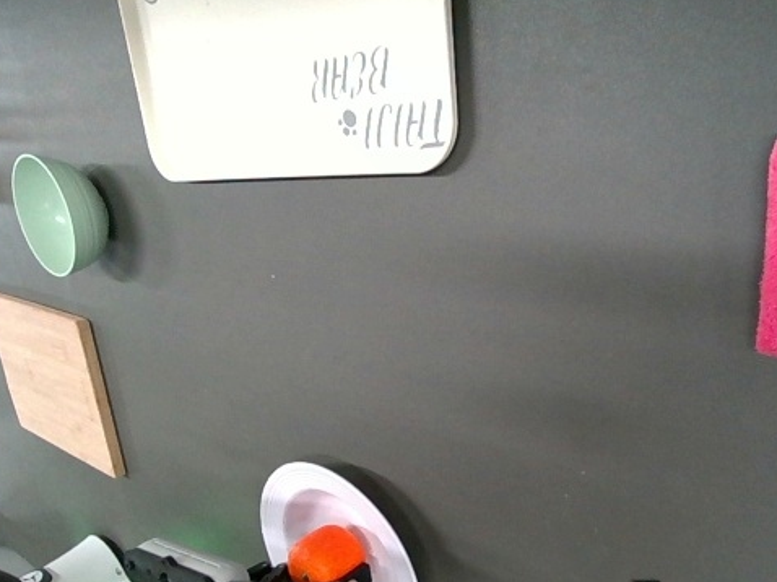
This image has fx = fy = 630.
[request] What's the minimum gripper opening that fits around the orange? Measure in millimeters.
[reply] 67
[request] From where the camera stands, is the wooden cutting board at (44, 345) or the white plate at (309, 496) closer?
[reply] white plate
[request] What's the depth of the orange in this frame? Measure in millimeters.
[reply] 590
